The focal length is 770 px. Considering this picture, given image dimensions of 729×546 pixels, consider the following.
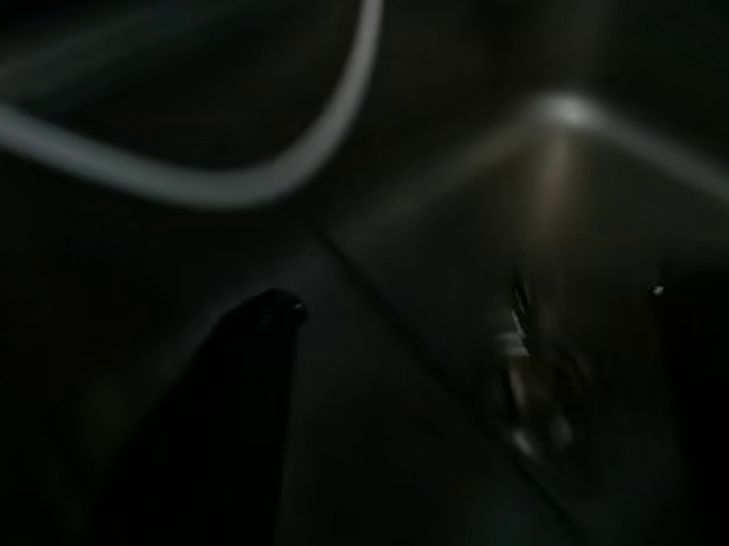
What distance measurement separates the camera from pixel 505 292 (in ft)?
1.645

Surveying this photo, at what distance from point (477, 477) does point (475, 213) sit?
20.4 centimetres

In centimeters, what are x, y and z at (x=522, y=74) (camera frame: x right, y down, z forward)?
(12.6, -15.8, 59.0)

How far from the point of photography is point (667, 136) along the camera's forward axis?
1.852ft

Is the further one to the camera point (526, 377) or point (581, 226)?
point (581, 226)

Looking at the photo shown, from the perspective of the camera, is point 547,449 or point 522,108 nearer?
point 547,449

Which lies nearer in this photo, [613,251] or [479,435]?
[479,435]

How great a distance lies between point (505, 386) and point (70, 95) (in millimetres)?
283

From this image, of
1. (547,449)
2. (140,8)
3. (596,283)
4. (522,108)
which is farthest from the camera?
(522,108)

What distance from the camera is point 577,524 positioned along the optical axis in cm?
39.6

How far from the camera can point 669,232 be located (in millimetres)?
535

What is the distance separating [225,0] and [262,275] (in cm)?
17.2

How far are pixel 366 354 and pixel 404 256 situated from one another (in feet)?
0.272

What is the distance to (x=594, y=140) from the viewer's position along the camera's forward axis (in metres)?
0.593

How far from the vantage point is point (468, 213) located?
548mm

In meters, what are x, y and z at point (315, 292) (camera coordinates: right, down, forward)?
(-0.030, 0.012, 0.493)

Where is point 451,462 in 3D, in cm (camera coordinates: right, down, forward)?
(4.8, 10.1, 42.1)

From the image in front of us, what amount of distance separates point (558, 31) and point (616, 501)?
34.6cm

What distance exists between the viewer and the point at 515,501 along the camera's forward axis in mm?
406

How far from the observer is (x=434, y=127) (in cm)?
55.8

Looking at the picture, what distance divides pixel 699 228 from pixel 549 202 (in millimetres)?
109

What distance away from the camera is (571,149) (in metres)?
0.590

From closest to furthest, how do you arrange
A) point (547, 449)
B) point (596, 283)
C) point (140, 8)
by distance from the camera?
point (140, 8)
point (547, 449)
point (596, 283)
